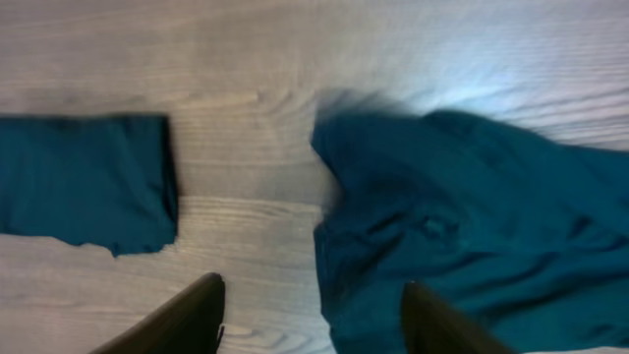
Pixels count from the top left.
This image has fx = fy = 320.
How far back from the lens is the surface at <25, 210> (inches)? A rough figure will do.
15 inches

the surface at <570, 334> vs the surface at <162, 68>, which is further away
the surface at <162, 68>

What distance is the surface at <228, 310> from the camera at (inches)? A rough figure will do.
16 inches

